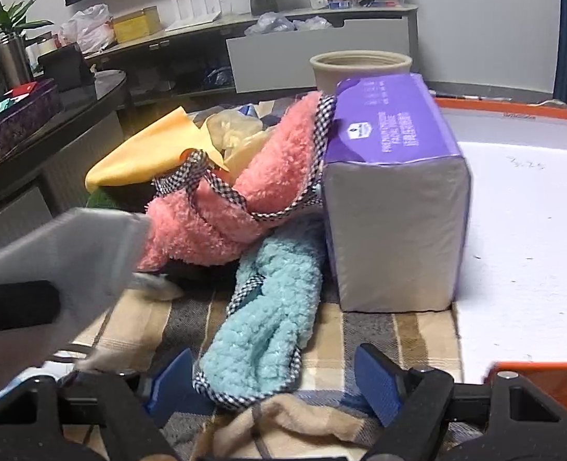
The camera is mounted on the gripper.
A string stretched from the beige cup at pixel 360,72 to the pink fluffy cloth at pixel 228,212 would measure 0.166 meters.
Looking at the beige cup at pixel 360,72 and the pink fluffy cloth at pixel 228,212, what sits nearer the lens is the pink fluffy cloth.
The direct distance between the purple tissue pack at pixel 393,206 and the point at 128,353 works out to 0.176 meters.
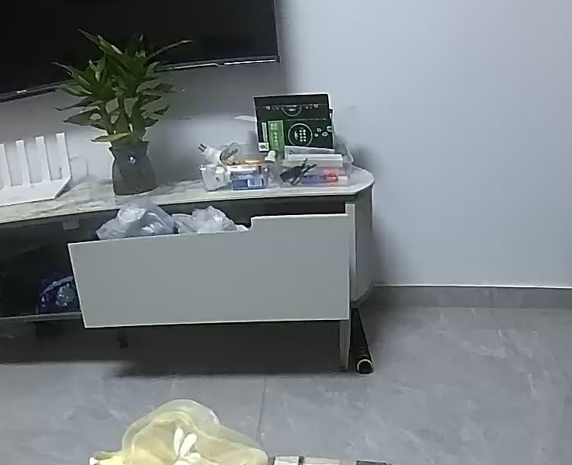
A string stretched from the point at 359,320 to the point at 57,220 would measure 0.854 meters.
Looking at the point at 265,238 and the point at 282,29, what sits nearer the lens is the point at 265,238.
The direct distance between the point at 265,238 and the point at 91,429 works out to 0.585 meters.
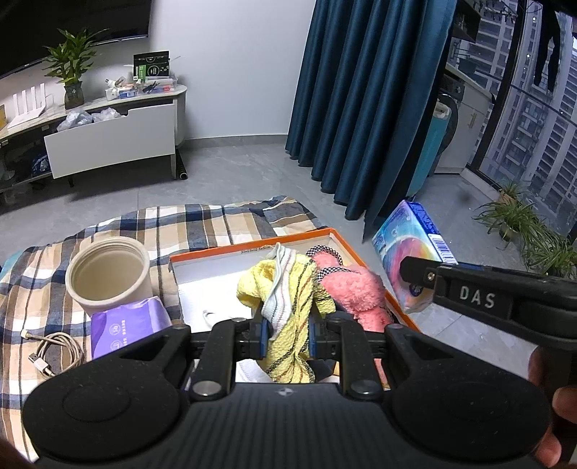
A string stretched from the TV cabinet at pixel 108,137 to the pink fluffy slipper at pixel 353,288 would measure 1.138 meters.
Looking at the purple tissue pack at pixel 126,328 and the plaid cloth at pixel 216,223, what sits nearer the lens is the purple tissue pack.
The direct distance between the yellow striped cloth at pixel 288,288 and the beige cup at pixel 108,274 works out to 0.223 meters.
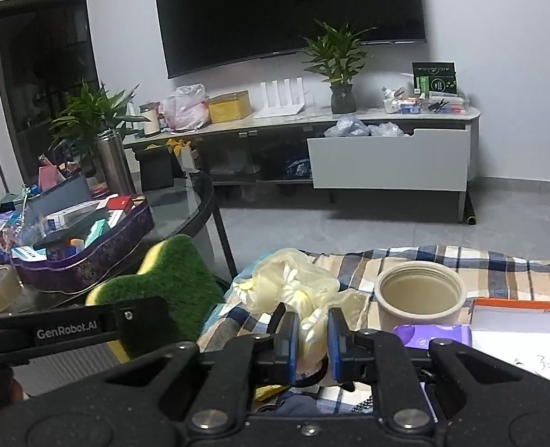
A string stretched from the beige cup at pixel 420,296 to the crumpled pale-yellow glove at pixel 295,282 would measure 0.230 meters.
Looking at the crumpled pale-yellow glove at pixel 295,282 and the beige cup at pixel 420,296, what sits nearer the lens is the crumpled pale-yellow glove.
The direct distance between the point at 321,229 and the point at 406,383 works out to 1.430 meters.
